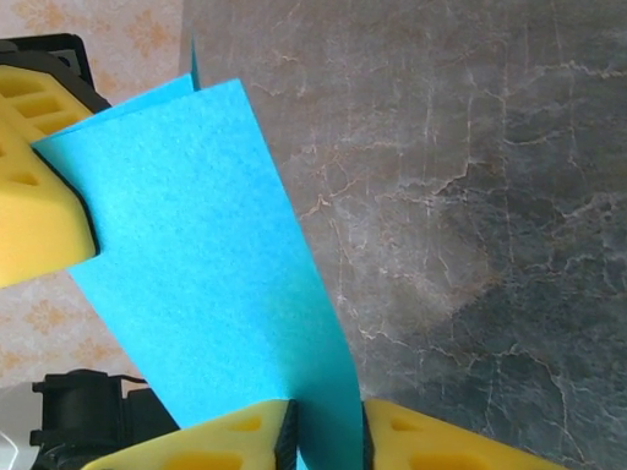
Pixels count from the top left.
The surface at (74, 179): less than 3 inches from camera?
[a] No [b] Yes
a
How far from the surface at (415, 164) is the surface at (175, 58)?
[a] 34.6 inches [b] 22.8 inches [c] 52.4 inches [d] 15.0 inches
b
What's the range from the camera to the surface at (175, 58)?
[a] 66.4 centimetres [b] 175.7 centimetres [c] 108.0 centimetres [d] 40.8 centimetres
a
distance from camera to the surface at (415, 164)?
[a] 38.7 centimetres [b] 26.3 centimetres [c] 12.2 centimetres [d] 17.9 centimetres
d
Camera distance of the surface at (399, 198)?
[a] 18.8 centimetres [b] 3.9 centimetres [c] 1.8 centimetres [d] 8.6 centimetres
a
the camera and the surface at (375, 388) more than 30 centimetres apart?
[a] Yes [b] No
b
